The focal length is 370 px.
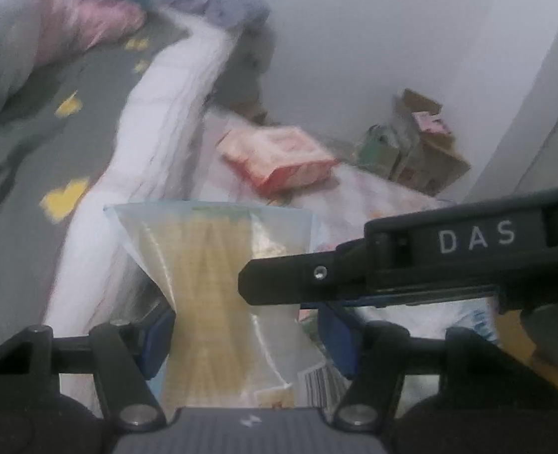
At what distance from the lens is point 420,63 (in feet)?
6.050

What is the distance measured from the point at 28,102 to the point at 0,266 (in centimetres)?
34.4

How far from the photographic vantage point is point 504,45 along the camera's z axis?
149.7 centimetres

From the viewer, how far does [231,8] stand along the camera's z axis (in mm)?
1336

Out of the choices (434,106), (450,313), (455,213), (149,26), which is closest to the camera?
(455,213)

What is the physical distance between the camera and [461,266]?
0.078 metres

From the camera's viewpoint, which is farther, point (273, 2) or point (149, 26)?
point (273, 2)

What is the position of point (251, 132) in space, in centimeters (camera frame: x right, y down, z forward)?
(-4.2, -14.8, 56.9)

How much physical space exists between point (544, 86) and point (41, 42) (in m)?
1.901

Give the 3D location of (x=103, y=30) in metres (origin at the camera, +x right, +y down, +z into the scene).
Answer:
(-0.402, -0.460, 0.706)

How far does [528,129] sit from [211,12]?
153.9cm

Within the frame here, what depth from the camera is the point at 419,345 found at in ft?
0.294

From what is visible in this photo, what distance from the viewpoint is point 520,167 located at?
158.3cm

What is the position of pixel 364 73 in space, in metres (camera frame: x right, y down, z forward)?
(0.483, -0.840, 1.893)

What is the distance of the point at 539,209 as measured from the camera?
6.9 centimetres

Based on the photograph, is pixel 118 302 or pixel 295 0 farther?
pixel 295 0

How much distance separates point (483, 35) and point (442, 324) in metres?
2.041

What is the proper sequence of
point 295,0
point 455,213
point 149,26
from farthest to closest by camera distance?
point 295,0 > point 149,26 > point 455,213

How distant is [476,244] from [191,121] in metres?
0.498

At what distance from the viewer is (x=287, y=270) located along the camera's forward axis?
0.122 metres

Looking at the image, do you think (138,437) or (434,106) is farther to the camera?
(434,106)

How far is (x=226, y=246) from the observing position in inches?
6.30

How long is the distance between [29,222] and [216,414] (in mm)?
288
